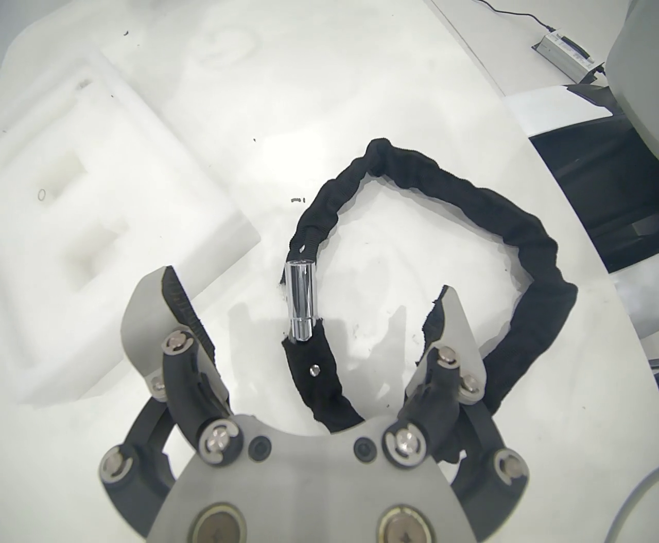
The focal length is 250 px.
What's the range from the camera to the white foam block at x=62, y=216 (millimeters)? 190 millimeters
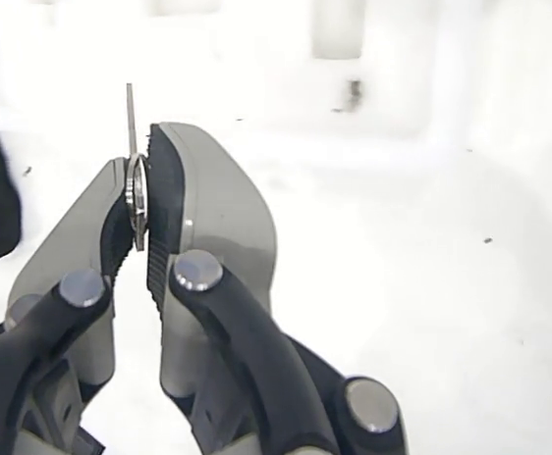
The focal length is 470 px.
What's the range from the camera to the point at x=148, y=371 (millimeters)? 386 millimeters
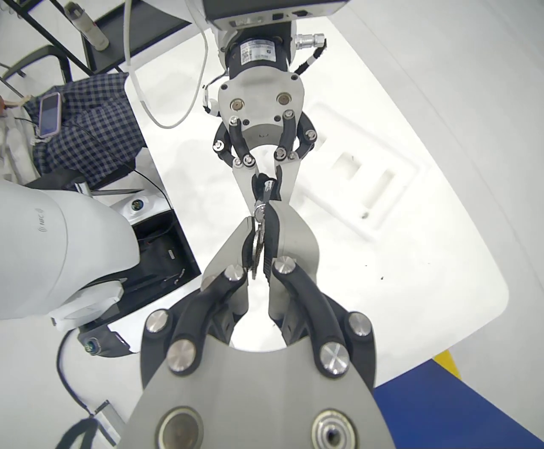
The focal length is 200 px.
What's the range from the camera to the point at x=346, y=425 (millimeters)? 44 millimeters
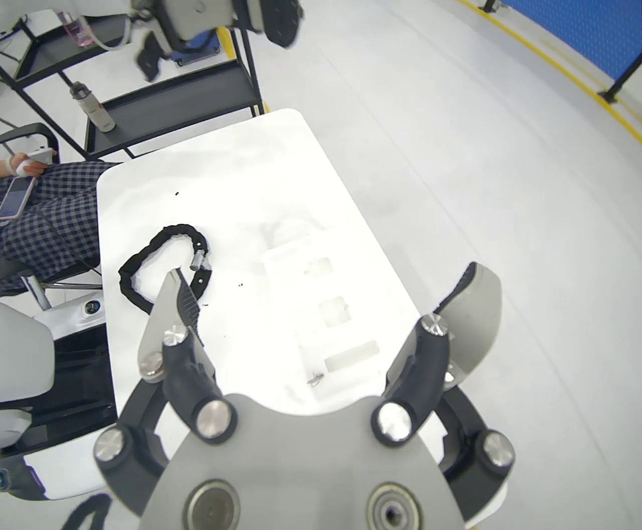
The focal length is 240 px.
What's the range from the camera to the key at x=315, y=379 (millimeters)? 398 millimeters
